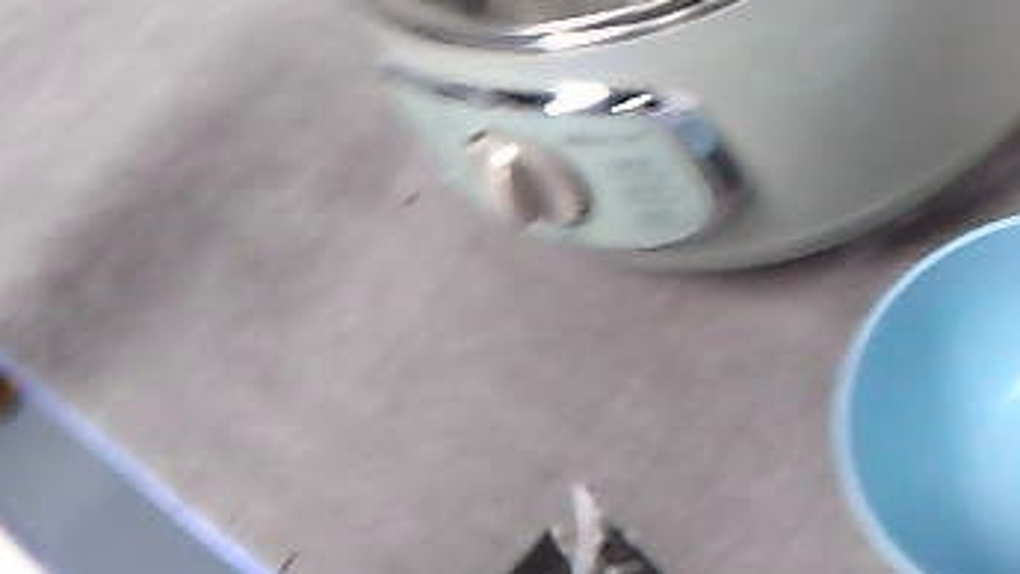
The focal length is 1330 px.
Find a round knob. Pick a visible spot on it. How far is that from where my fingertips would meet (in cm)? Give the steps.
Where the fingertips would meet: at (584, 561), depth ≈ 13.4 cm
Round knob: at (524, 181), depth ≈ 39.7 cm
Ahead = object depth − fingertip depth = 39.7 − 13.4 = 26.3 cm
Right of the fingertips ≈ -1.8 cm
Down from the fingertips ≈ -6.2 cm
Distance = √(ahead² + right² + down²) = √(26.3² + (-1.8)² + (-6.2)²) = 27.1 cm
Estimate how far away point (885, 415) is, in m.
0.36
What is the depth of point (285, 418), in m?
0.51
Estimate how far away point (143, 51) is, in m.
0.67
